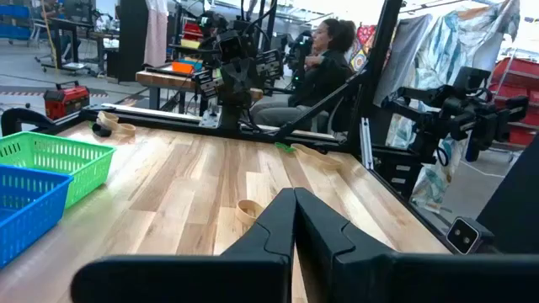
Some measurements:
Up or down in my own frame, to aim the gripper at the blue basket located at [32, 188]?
Down.
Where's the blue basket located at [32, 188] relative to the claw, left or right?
Left.
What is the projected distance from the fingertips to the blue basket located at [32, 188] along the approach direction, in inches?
7.8 in.
